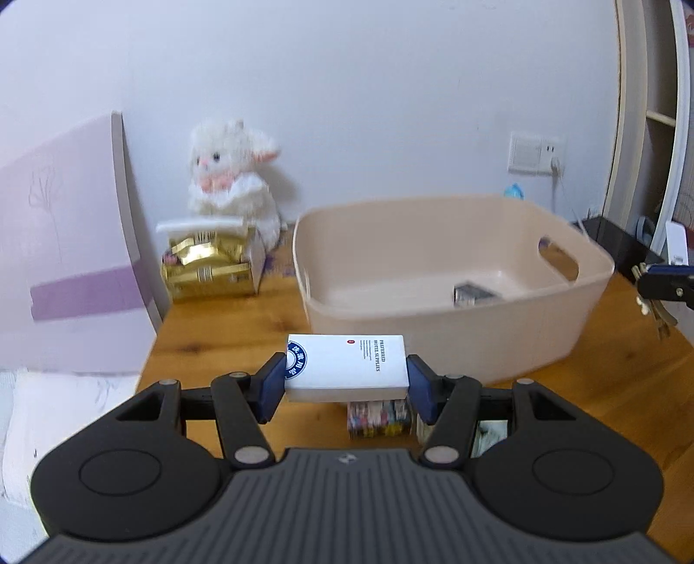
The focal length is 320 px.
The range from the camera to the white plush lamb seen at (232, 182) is 18.0 inches.
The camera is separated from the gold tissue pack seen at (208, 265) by 16.0 inches.
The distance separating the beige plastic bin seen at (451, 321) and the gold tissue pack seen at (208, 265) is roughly 13.0 inches.
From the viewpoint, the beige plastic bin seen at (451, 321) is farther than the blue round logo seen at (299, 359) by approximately 2.2 inches.
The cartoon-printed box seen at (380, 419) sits 9.4 inches from the camera.
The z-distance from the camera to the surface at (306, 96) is 19.8 inches.
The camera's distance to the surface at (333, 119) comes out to 21.0 inches.
